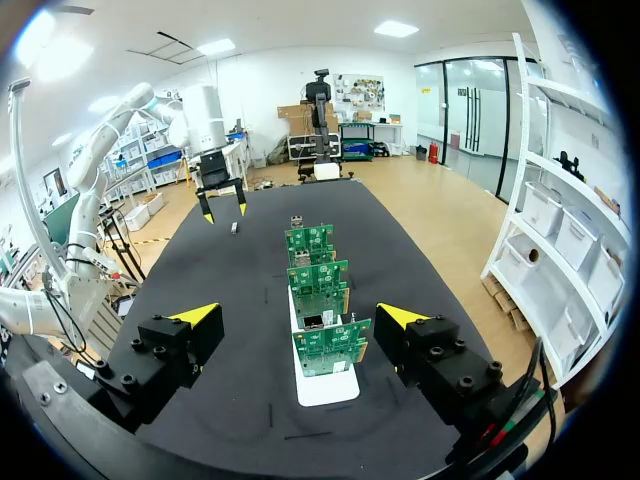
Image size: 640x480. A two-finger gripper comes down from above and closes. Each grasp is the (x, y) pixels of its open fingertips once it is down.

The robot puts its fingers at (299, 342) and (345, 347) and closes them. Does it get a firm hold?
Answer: No

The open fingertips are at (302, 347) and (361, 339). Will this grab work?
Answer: No

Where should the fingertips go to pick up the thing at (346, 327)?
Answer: [[285, 350], [376, 332]]

